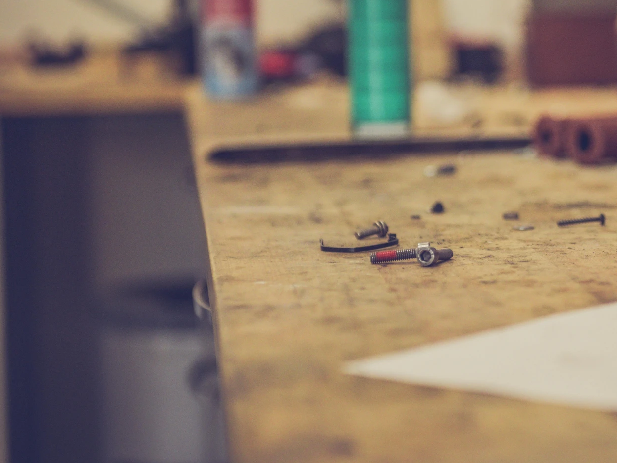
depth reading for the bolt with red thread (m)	1.20
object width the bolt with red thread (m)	0.01
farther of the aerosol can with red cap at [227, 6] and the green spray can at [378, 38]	aerosol can with red cap
